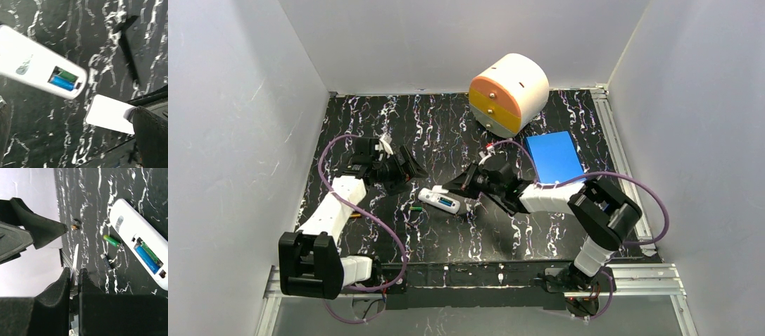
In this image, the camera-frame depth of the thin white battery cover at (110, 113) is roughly 20 cm.
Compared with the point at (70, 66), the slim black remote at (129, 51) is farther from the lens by 10 cm.
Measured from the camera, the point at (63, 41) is 27 cm away.
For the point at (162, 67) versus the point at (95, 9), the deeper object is the point at (162, 67).
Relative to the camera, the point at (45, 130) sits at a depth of 31 cm.
